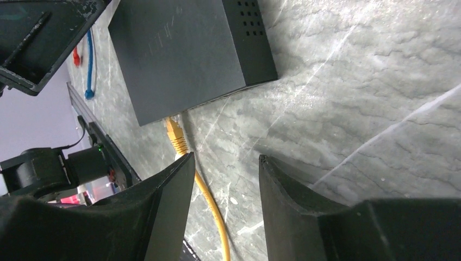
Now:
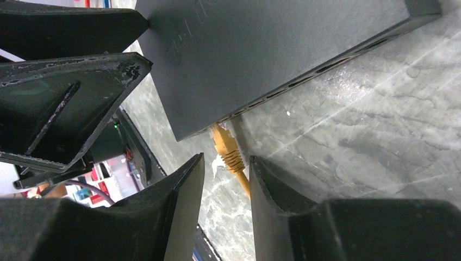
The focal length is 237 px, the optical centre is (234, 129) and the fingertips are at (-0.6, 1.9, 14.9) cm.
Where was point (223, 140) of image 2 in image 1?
[173, 128]
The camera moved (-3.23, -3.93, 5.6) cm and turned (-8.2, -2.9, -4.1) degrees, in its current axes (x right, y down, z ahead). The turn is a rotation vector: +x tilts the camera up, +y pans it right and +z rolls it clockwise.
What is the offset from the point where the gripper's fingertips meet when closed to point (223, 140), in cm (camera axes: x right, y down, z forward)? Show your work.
Same point in image 1: (173, 128)
Lens distortion: small
Corrected for the turn = (173, 128) rotated by (8.2, 2.9, 4.1) degrees = (186, 90)
Parallax in y = 90 - 140 = -50 px
Pixels from centre = 90 - 129 = -39 px
Depth = (focal length * move down - pixels from centre * move ahead) / parallax = (237 * (-3.93) - (-39) * 5.6) / (-50) = (-931.41 - (-218.4)) / (-50) = -713.01 / (-50) = 14.3 cm
Right of the camera = (x - centre x) * depth / focal length = (223 - 234) * 14.3 / 237 = -0.7 cm
Down from the camera = (y - centre y) * depth / focal length = (140 - 129) * 14.3 / 237 = 0.7 cm
Offset = (right, down, depth) - fingertips = (-0.7, 0.7, 14.3) - (-0.6, 1.9, 14.9) = (-0.1, -1.2, -0.6) cm
Is that point where the fingertips would close? maybe
